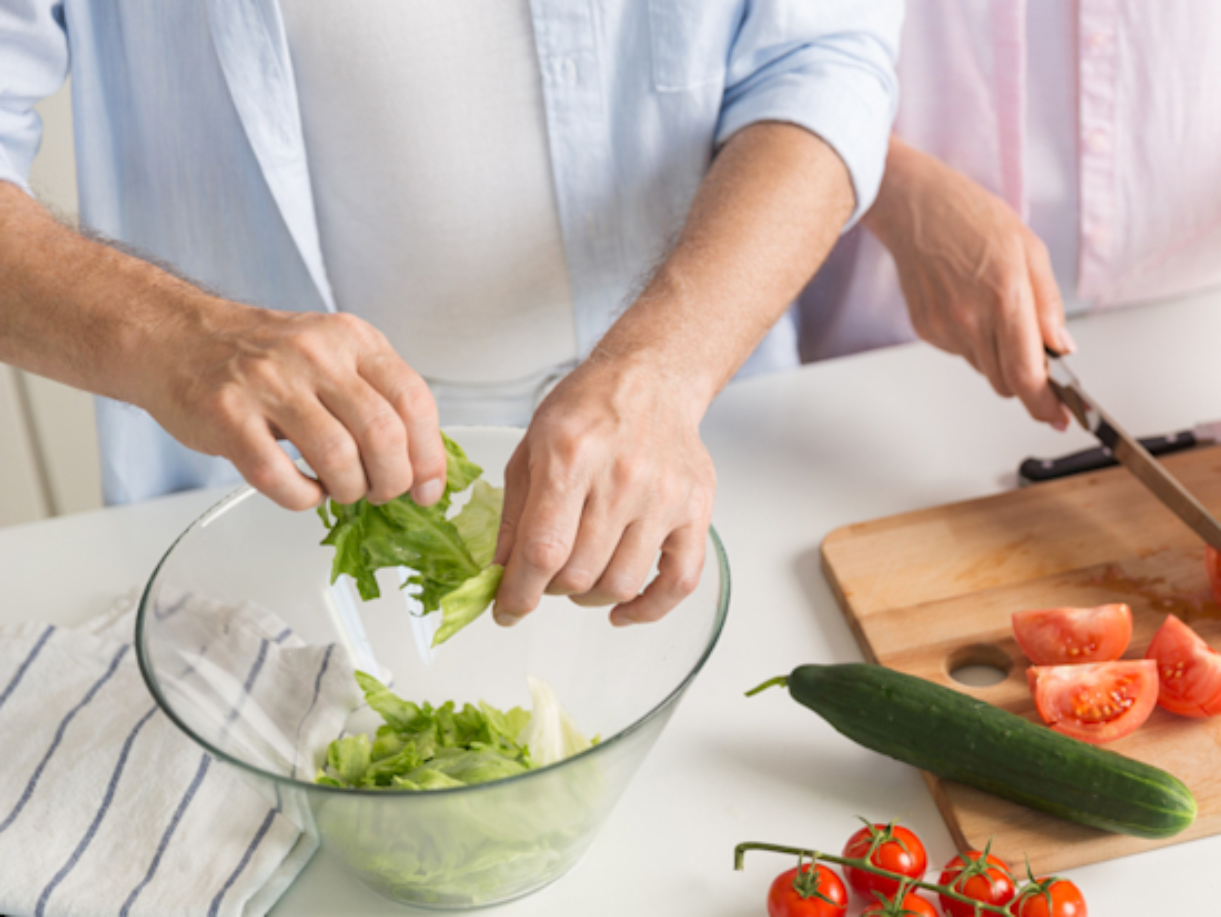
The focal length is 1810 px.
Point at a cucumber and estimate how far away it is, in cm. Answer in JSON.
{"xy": [993, 749], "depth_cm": 85.9}
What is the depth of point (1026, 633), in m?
0.96
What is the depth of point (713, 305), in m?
0.95
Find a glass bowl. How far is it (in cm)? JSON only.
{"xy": [300, 696], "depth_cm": 88.8}
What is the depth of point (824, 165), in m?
1.05
